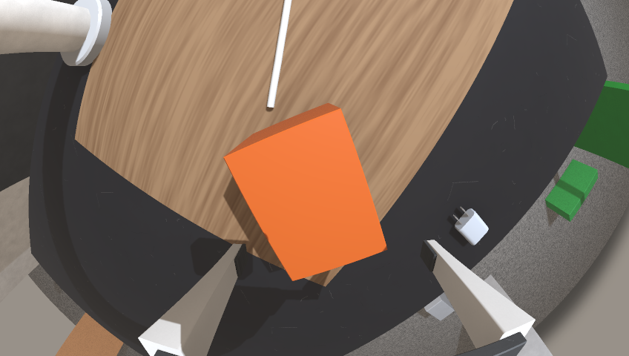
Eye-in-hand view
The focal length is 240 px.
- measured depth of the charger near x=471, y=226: 24.5 cm
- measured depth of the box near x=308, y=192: 14.7 cm
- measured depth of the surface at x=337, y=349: 34.4 cm
